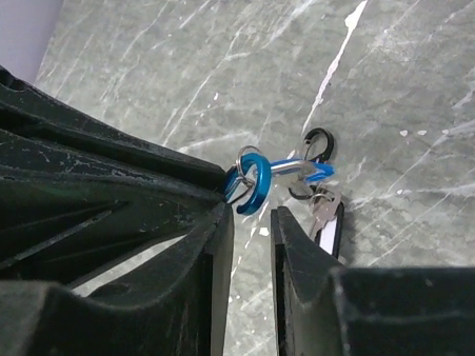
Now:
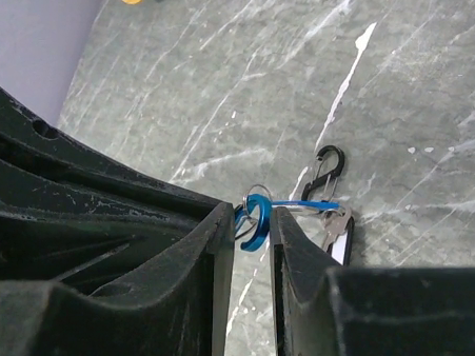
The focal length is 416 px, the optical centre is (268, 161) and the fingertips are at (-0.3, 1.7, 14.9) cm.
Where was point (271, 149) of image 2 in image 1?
[255, 132]
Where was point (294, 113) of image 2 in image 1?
[280, 94]
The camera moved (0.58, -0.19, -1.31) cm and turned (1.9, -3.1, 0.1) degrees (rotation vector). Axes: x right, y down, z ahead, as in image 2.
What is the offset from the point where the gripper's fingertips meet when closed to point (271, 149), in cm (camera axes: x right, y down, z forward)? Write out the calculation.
Same point in image 1: (255, 132)
Lens distortion: small
With the camera's turn undone = (255, 132) rotated by (-1.9, 3.1, -0.1) degrees = (277, 146)
Disparity in x = 277 − 271 = 6 px, too small to triangulate
Depth by eye ≈ 33.9 cm
Right of the camera = (x − centre x) × depth ÷ focal length = (271 − 268) × 33.9 ÷ 416 = 0.2 cm
Down from the camera = (y − centre y) × depth ÷ focal length = (149 − 161) × 33.9 ÷ 416 = -1.0 cm
Offset = (right, down, depth) − fingertips = (0.2, -1.0, 33.9) − (-0.3, 1.7, 14.9) = (0.5, -2.7, 19.0) cm
Is that point where the fingertips would close? no
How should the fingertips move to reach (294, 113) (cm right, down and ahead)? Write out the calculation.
Same point in image 1: (280, 94)
Lens distortion: small
With the camera's turn undone = (280, 94) rotated by (-1.9, 3.1, -0.1) degrees = (302, 108)
Disparity in x = 302 − 294 = 8 px, too small to triangulate
Depth by eye ≈ 32.9 cm
Right of the camera = (x − centre x) × depth ÷ focal length = (294 − 268) × 32.9 ÷ 416 = 2.1 cm
Down from the camera = (y − centre y) × depth ÷ focal length = (113 − 161) × 32.9 ÷ 416 = -3.8 cm
Offset = (right, down, depth) − fingertips = (2.1, -3.8, 32.9) − (-0.3, 1.7, 14.9) = (2.4, -5.5, 18.0) cm
Is that point where the fingertips would close? no
